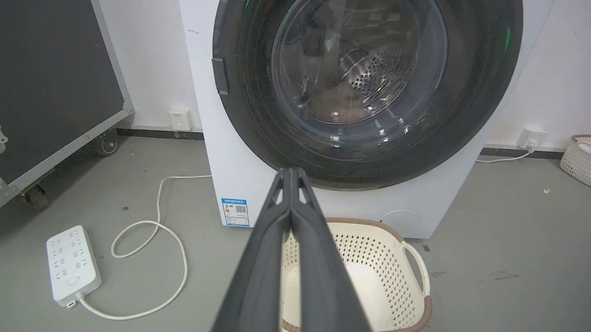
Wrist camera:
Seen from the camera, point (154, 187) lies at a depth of 33.9 inches.
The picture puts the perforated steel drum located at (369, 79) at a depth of 17.6 inches.
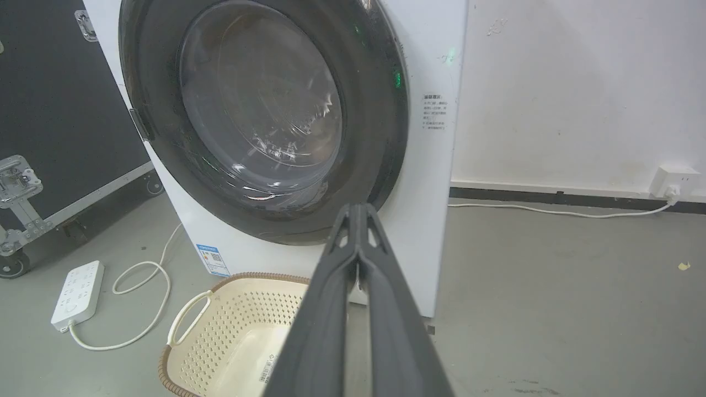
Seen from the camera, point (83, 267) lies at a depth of 33.3 inches.
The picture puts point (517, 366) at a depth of 20.1 inches.
